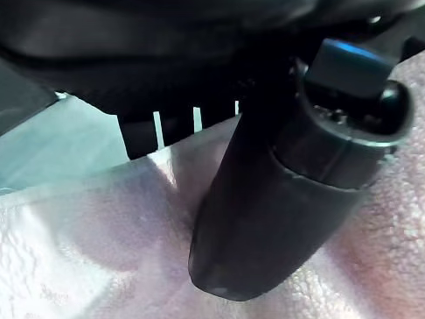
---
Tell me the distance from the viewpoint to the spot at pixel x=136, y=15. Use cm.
4.9 centimetres
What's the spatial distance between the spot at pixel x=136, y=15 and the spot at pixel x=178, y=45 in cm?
1.0 centimetres
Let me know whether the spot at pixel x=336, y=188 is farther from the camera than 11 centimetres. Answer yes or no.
no
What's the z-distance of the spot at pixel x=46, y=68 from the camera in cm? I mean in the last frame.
5.9 centimetres
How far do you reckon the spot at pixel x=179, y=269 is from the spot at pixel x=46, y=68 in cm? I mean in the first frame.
7.7 centimetres
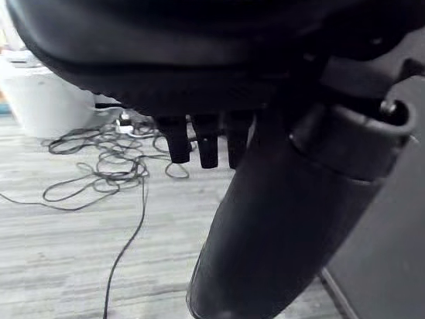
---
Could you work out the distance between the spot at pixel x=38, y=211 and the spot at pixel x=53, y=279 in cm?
33.7 centimetres
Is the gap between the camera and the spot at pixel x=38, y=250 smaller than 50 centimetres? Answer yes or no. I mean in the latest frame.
no
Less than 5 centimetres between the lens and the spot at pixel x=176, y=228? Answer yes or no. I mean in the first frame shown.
no
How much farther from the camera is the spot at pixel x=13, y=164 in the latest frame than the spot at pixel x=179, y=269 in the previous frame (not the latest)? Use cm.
109.2 centimetres
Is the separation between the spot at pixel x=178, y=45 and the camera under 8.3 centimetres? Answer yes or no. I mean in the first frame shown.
yes
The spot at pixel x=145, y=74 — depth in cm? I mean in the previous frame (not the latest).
6.4 centimetres
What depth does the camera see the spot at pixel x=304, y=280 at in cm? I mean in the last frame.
8.4 centimetres
